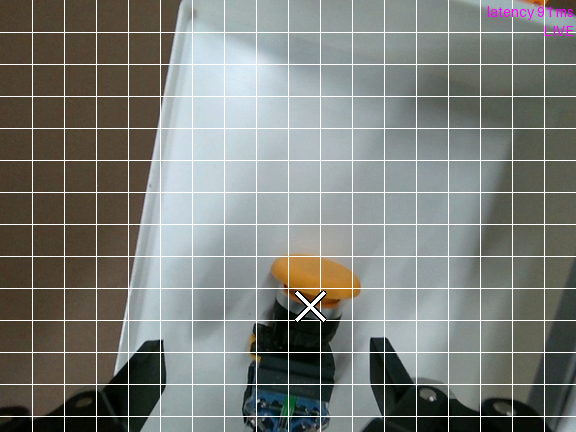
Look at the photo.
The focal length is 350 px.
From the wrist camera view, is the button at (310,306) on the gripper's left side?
no
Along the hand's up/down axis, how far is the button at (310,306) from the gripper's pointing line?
up: 0.9 inches
